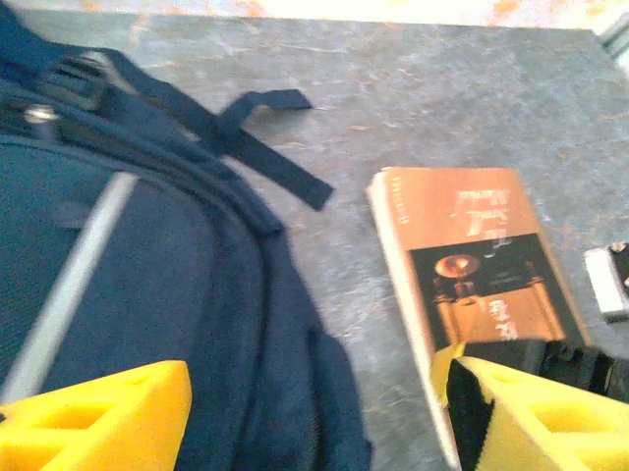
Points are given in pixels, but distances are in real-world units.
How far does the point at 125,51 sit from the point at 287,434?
31.4 cm

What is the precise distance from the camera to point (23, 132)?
0.220 meters

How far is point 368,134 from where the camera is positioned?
1.124 ft

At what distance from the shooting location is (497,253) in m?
0.306

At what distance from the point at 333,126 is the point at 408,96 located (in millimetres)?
92

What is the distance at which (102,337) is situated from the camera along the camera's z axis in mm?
170

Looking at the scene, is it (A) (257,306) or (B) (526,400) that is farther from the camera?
(A) (257,306)

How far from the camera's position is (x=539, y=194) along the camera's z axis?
36.5 centimetres

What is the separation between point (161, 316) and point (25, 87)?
0.542ft

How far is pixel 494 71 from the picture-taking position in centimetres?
42.2

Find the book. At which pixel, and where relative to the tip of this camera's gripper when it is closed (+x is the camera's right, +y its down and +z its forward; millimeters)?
[472, 245], offset (126, -27, 208)

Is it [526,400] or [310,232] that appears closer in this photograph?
[526,400]

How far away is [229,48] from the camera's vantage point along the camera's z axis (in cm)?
34.4

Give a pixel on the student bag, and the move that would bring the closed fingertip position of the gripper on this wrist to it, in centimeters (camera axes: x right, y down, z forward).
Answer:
[147,294], offset (-7.8, -0.7, 9.0)

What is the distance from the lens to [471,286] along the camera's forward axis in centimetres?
28.7

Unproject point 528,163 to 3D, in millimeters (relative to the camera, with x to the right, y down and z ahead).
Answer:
(216, -72, 379)

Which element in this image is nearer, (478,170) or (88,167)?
(88,167)

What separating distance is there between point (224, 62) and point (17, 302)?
0.253 metres

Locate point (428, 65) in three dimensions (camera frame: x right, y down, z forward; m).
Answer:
(0.123, -0.178, 0.399)
